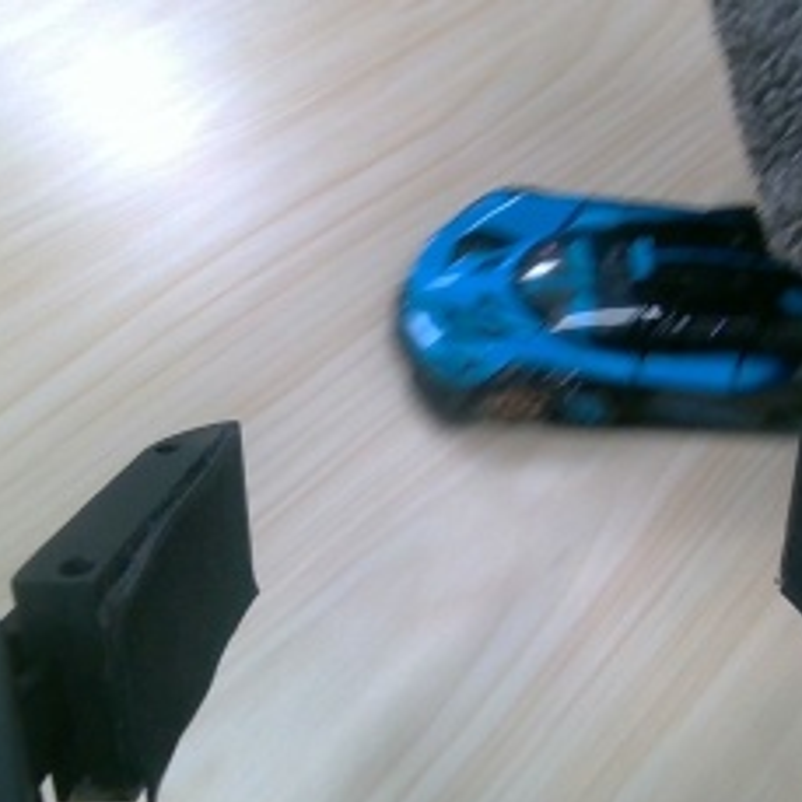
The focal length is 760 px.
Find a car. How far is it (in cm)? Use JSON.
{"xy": [677, 316], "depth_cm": 19.0}
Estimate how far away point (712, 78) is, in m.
0.281
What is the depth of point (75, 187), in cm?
24.8
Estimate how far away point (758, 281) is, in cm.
19.1
